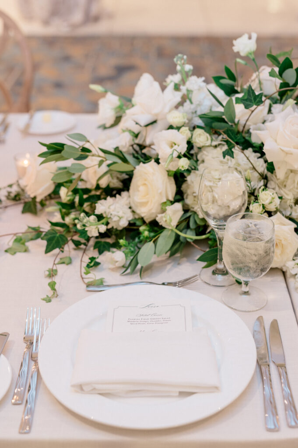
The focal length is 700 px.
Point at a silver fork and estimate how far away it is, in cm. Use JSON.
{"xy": [33, 379], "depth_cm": 99.1}
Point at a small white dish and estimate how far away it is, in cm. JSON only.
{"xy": [47, 122], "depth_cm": 191.2}
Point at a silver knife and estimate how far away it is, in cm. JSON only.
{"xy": [265, 376], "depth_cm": 98.4}
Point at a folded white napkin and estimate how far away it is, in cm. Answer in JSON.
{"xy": [145, 363], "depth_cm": 96.6}
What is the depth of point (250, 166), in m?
1.273
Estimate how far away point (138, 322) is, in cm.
107.5
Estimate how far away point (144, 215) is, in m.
1.296
